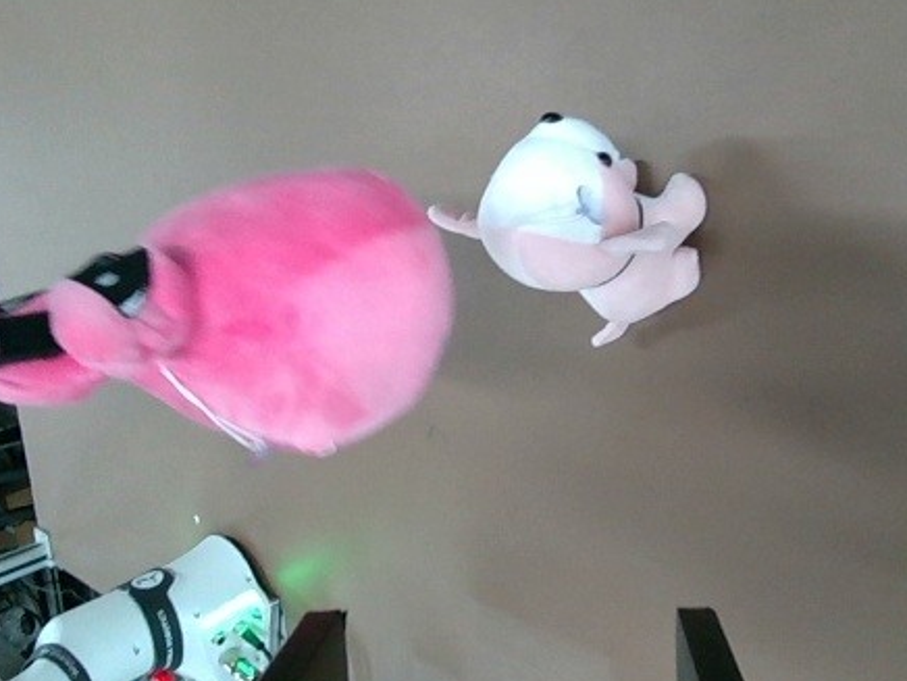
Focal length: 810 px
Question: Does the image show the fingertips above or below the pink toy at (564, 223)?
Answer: Below

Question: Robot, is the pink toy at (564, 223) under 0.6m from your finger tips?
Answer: Yes

